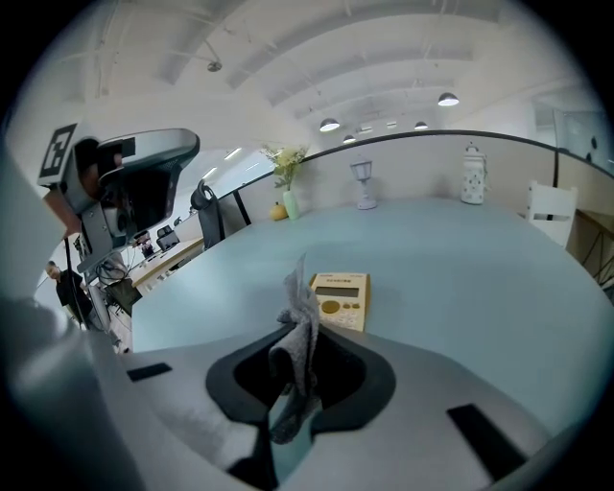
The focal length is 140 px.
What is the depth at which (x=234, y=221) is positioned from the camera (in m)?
0.989

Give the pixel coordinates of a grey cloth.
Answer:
(298, 360)

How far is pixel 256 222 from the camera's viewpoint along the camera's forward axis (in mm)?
875

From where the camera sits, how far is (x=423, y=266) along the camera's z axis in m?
0.184

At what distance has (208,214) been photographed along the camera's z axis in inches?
34.17

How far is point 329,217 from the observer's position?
52.3 cm

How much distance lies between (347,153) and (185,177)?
5614mm

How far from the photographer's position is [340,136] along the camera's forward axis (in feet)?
14.927

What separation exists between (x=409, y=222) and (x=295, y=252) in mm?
295

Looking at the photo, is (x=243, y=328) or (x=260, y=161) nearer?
(x=243, y=328)

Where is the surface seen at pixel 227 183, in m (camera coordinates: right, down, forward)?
(-3.221, -2.672, 5.086)

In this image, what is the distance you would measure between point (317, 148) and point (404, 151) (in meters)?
5.463

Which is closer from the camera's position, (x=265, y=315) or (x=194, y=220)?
(x=265, y=315)

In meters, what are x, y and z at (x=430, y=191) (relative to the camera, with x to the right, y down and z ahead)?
(0.484, -0.232, 0.448)

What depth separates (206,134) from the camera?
2.082 meters

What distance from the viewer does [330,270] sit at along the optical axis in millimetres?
243

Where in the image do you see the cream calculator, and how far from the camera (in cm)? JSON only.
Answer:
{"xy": [340, 300], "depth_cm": 15.4}

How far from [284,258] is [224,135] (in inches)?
143.91

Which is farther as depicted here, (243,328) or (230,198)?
(230,198)
